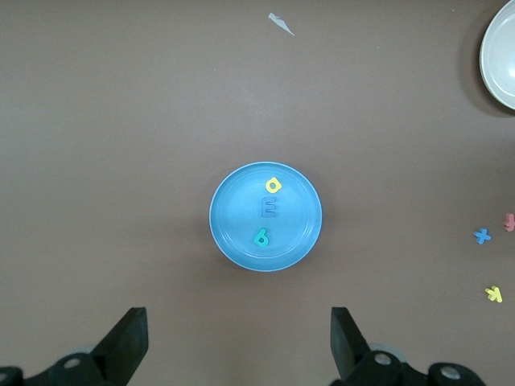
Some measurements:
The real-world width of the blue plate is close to 0.20 m.
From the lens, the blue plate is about 0.56 m away.
